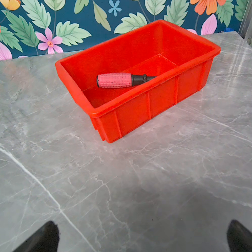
- Is the closest approach of the TCP's axis to the small screwdriver @ (117, 80) within 0.02 m?
- no
- Are my finger tips less than 0.067 m off from the bright red rectangular plastic bin @ (136, 111)?
- no
- Along the approach axis only, how far from the fingertips to the small screwdriver @ (117, 80)?
- 0.209 m
